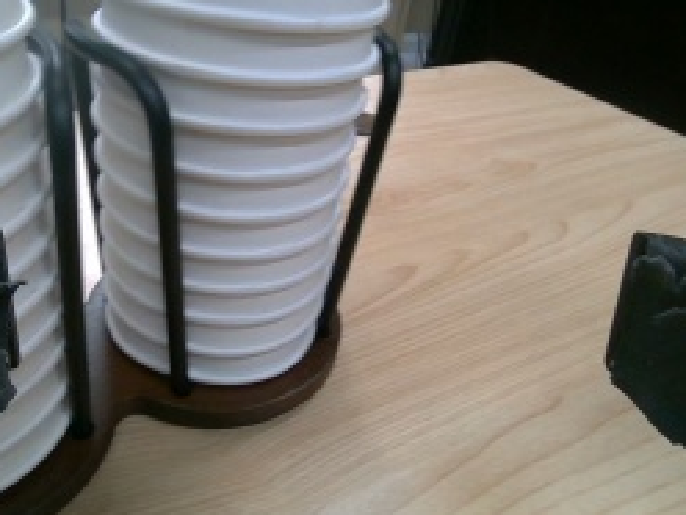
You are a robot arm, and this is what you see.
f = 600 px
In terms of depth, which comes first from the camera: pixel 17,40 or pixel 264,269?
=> pixel 17,40
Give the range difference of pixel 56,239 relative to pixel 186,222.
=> Approximately -0.025 metres.
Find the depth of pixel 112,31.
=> Maybe 0.156 metres.
